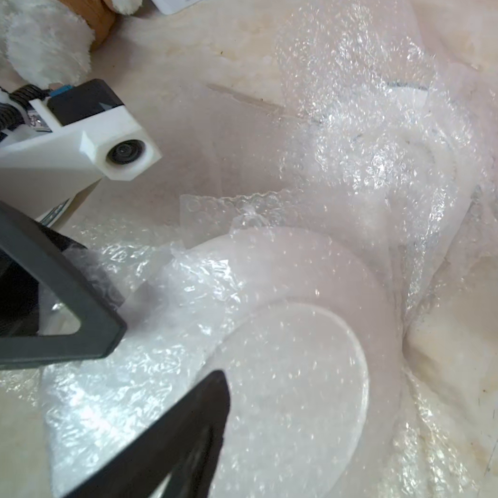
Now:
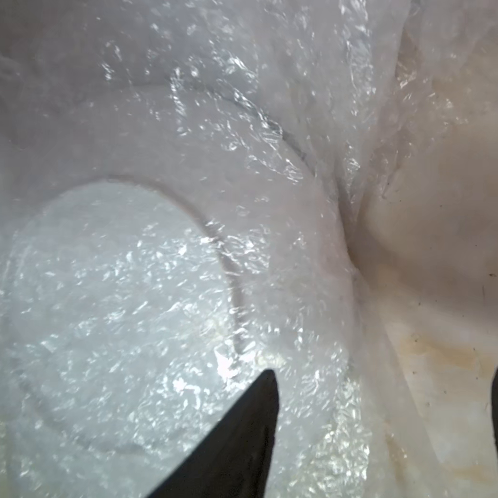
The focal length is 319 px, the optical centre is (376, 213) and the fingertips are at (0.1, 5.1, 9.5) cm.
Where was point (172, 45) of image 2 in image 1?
[337, 222]
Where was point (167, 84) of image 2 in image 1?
[327, 237]
